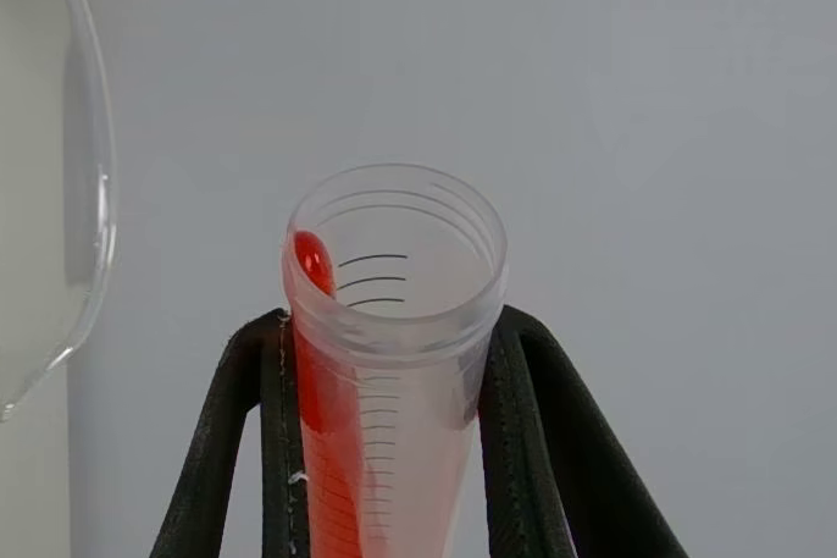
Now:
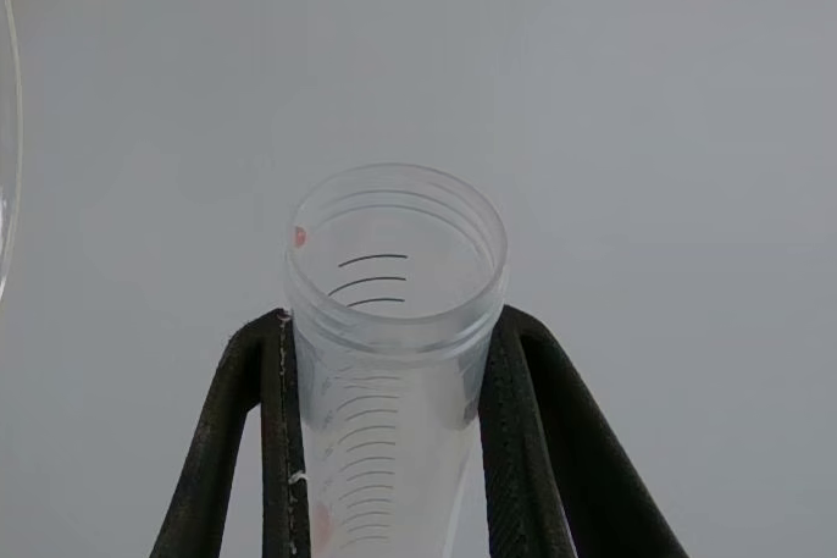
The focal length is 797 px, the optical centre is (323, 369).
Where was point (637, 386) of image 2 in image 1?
[744, 333]
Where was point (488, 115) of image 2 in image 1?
[552, 87]
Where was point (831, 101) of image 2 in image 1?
out of view
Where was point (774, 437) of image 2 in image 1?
out of view
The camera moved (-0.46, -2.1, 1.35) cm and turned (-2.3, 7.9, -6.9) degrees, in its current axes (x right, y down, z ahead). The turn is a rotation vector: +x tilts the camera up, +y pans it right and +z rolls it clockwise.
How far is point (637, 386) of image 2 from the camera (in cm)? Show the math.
Same point in image 1: (744, 333)
Lens distortion: small
Without the rotation = (744, 333) rotated by (2.3, -7.9, 6.9) degrees = (616, 346)
Shift in y = 346 − 386 = -40 px
Pixels from centre = 346 − 369 = -23 px
Depth = (focal length × move down − pixels from centre × move ahead) ÷ shift = (797 × (-2.1) − (-23) × 1.35) ÷ (-40) = (-1673.7 − (-31.05)) ÷ (-40) = -1642.65 ÷ (-40) = 41.1 cm
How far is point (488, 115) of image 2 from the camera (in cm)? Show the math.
Same point in image 1: (552, 87)
Lens distortion: small
Without the rotation = (552, 87) rotated by (2.3, -7.9, 6.9) degrees = (473, 83)
Shift in y = 83 − 115 = -32 px
Pixels from centre = 83 − 369 = -286 px
Depth = (focal length × move down − pixels from centre × move ahead) ÷ shift = (797 × (-2.1) − (-286) × 1.35) ÷ (-32) = (-1673.7 − (-386.1)) ÷ (-32) = -1287.6 ÷ (-32) = 40.2 cm
